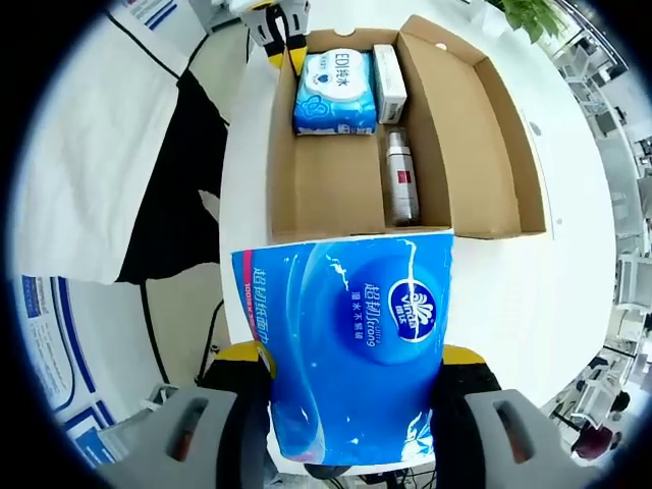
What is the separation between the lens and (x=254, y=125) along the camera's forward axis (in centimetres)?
26.4

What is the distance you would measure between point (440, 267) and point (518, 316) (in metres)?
0.348

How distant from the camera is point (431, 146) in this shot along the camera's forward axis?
0.184 m

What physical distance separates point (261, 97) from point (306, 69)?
0.329ft

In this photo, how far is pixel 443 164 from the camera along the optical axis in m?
0.169

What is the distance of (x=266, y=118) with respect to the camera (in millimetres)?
264

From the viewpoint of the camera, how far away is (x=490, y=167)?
19.7cm

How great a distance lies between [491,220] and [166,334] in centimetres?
175.0

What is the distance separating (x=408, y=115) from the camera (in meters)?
0.221

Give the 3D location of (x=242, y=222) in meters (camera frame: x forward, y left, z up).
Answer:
(0.261, 0.130, 0.035)

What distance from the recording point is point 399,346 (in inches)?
2.64

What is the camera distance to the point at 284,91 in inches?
7.67

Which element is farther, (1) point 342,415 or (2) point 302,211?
(2) point 302,211

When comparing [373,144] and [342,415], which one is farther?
[373,144]

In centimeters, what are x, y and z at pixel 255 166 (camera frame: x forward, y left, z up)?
(26.2, 11.9, 11.4)

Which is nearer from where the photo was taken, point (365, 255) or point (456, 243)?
point (365, 255)

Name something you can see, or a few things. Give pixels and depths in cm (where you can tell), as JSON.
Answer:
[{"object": "blue soft tissue pack", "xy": [351, 337], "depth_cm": 6.9}, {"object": "wipes", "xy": [334, 79], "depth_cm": 20.1}, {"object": "green plant", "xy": [530, 14]}]

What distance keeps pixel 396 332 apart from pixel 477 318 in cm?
27.5
